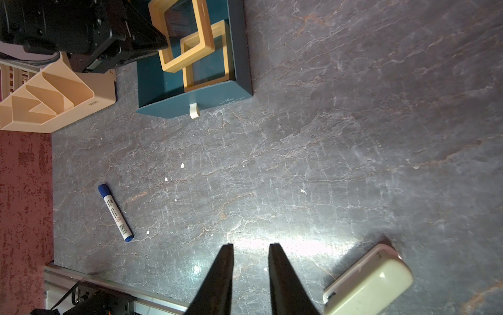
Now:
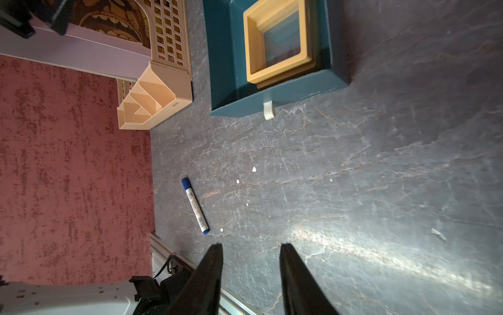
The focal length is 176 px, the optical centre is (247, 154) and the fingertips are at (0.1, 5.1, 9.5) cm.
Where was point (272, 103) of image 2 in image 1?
[196, 105]
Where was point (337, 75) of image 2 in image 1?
[241, 86]
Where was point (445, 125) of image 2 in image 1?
[303, 123]
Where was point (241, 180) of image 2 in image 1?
[170, 177]
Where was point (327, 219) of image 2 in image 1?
[241, 197]
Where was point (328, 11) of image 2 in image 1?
[233, 42]
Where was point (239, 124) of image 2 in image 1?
[168, 124]
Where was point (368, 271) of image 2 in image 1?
[269, 229]
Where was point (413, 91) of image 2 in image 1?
[287, 102]
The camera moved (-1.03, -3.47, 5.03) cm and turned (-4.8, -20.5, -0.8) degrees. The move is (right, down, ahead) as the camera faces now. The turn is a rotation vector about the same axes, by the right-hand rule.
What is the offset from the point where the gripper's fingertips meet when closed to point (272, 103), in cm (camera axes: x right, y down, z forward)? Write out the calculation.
Same point in image 1: (196, 105)
Lens distortion: small, but non-square pixels can throw off triangulation
Depth ≈ 23.0 cm
Right of the camera ≈ 3.2 cm
Down from the camera ≈ -6.2 cm
From the fingertips = (right, down, depth) - fingertips = (3.2, -6.2, 23.0) - (0.1, 5.1, 9.5) = (3.1, -11.3, 13.5) cm
If I closed now, would that point be between the fingertips? no
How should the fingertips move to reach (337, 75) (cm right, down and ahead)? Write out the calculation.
Same point in image 1: (241, 86)
Lens distortion: small
With the camera's turn undone = (241, 86) rotated by (4.8, 20.5, 0.8) degrees = (308, 64)
Disparity in x = 308 - 337 = -29 px
Pixels from centre = 308 - 247 = 61 px
Depth = (focal length * move right - pixels from centre * move ahead) / disparity = (176 * (-1.03) - 61 * 5.03) / (-29) = (-181.28 - 306.83) / (-29) = -488.11 / (-29) = 16.8 cm
Right of the camera ≈ 8.6 cm
Down from the camera ≈ -7.0 cm
From the fingertips = (right, down, depth) - fingertips = (8.6, -7.0, 16.8) - (0.1, 5.1, 9.5) = (8.5, -12.1, 7.3) cm
If I closed now, would that point be between the fingertips? no
